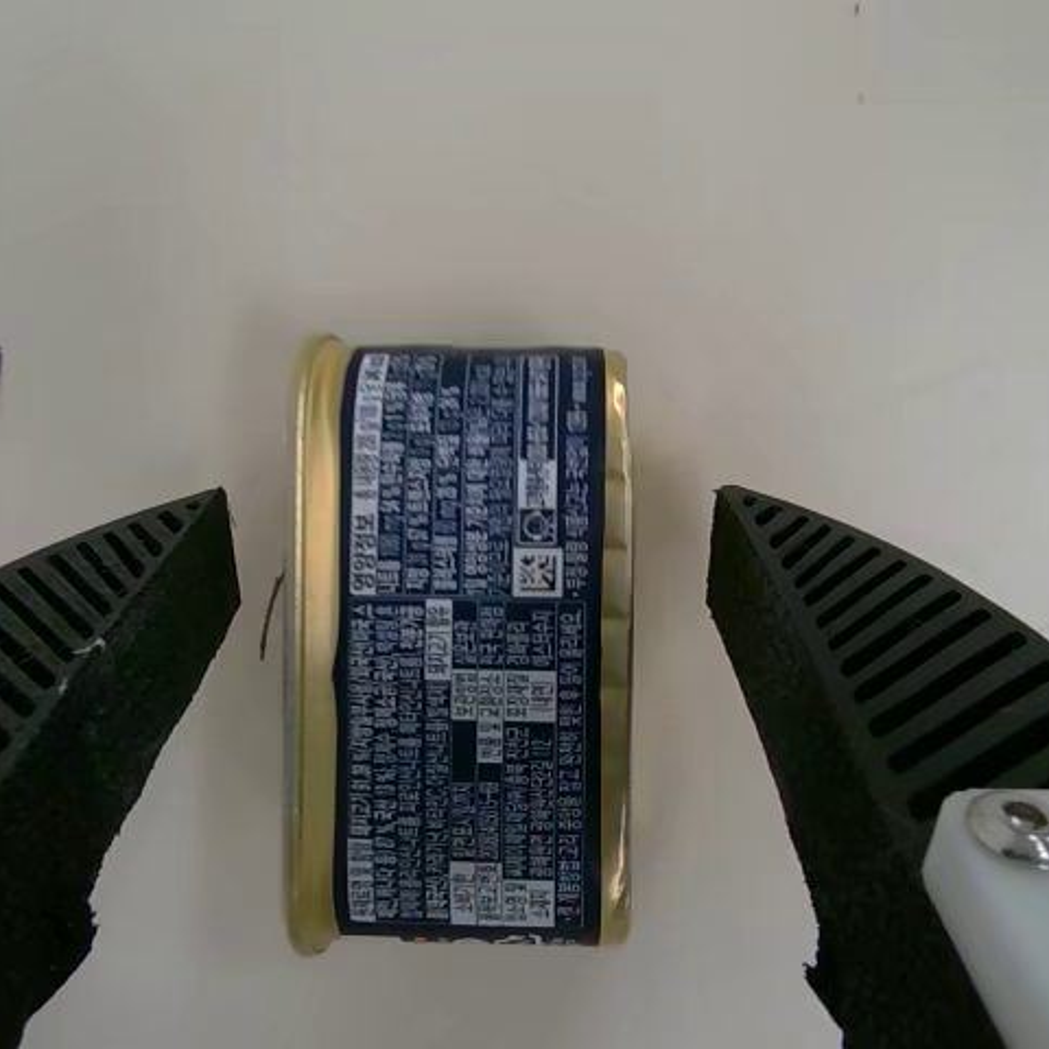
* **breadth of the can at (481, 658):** 5.3 cm.
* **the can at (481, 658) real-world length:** 9.3 cm.
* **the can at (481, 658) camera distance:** 13.3 cm.
